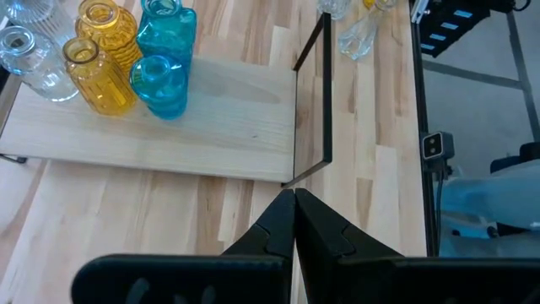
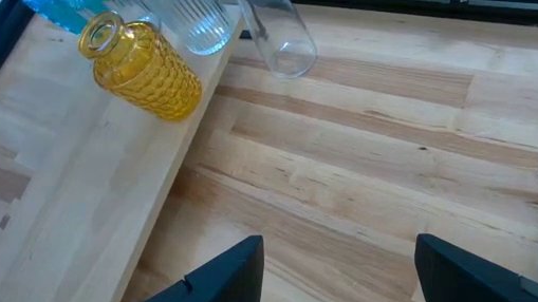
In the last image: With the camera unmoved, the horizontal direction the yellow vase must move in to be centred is right.
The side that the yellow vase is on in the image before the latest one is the left.
